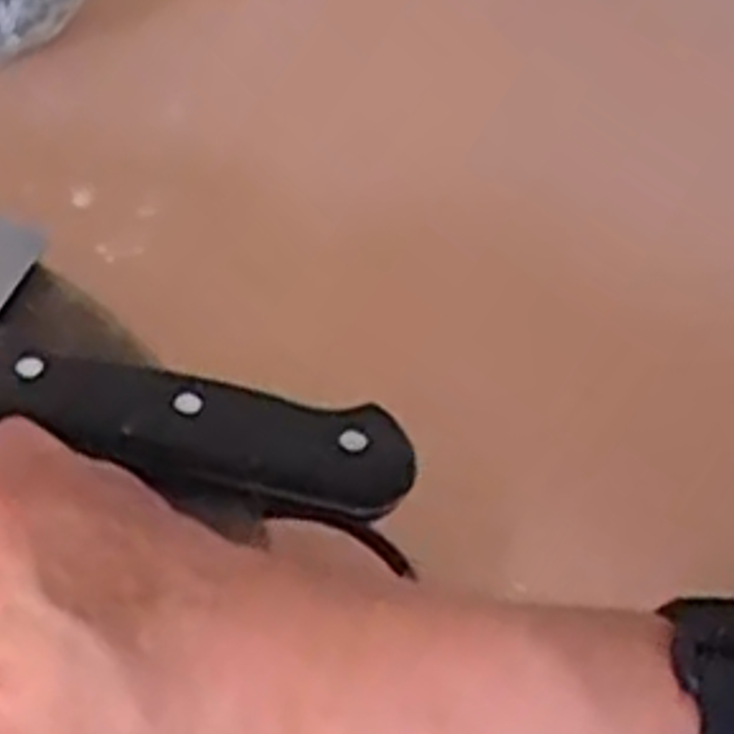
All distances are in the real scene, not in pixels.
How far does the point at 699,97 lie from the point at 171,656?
2.844 ft

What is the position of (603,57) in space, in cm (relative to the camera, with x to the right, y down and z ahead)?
(16.5, -21.6, 104.6)

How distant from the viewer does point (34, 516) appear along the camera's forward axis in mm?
272

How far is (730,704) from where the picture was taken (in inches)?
11.01

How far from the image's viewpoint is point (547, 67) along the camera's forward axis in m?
1.077

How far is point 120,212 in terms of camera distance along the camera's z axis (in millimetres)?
526

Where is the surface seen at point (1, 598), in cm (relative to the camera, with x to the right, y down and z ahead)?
(-6.4, 4.0, 26.1)

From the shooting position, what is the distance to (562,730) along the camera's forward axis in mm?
270

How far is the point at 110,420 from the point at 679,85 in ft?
2.507

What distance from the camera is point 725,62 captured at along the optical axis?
100.9cm

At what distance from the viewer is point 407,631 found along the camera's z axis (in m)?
0.279

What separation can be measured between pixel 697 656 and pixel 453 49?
33.82 inches

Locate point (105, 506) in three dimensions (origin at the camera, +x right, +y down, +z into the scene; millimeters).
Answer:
(-50, 26, 286)

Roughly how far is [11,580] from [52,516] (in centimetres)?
1.7

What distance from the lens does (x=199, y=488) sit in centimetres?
37.0

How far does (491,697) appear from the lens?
267 millimetres
